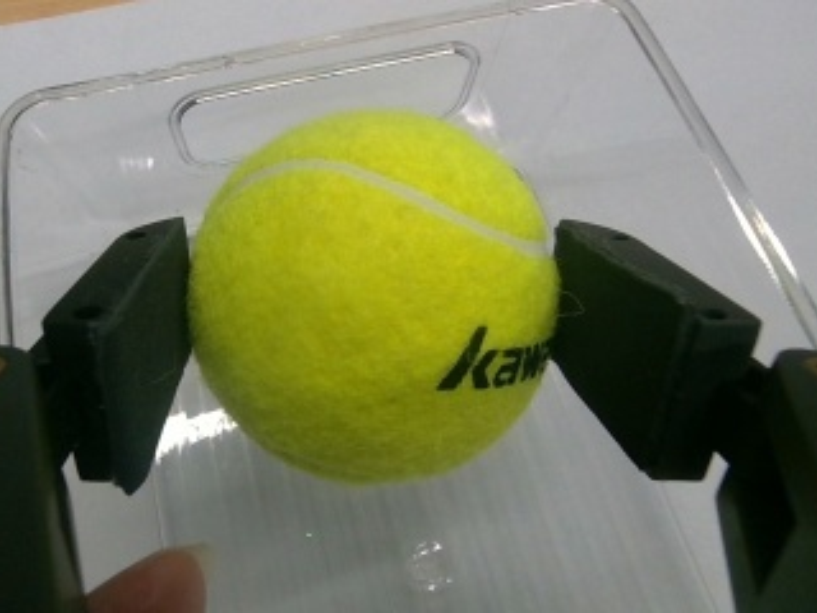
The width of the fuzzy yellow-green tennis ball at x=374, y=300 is 5 cm.
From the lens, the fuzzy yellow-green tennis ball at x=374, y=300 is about 7 cm away.
